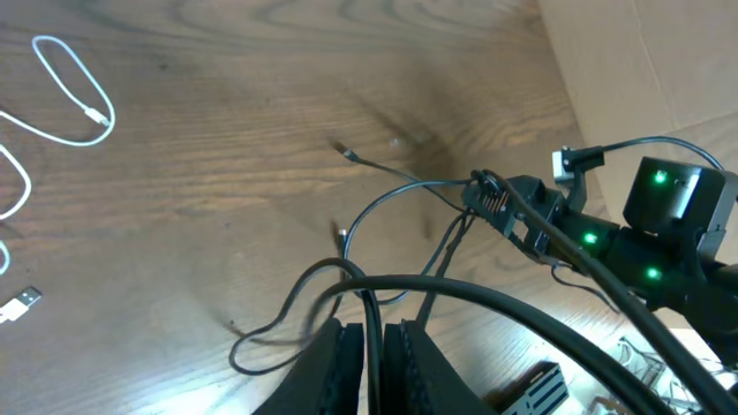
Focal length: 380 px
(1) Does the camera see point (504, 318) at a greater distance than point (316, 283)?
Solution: Yes
